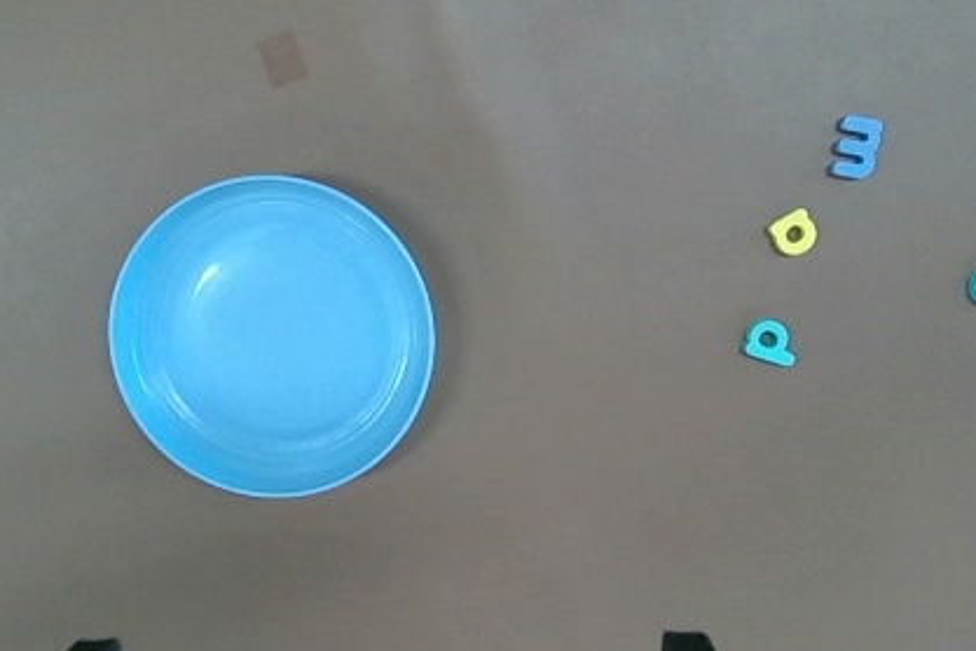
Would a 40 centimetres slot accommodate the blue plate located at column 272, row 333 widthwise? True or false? True.
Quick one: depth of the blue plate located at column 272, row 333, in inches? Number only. 22.4
